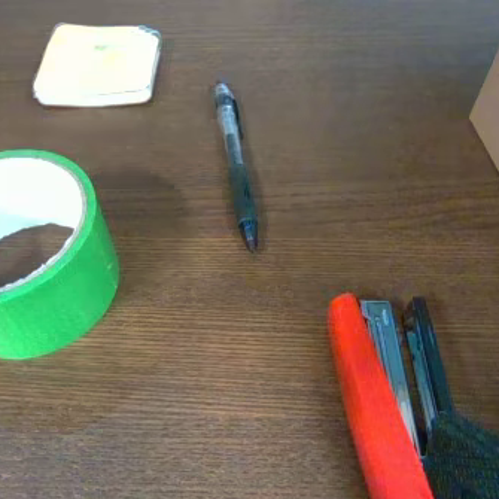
Q1. Suppose the image were accidentally flipped horizontally. Would the dark pen at (225, 105) then show up to the right or left of the green tape roll at (17, 191)?
A1. left

Q2. To centre the green tape roll at (17, 191) in a zoomed-in view, which direction should the view window pan, left or right?
A2. left

Q3. Which of the dark pen at (225, 105) or the green tape roll at (17, 191) sits with a smaller gap to the image's upper border?
A3. the dark pen

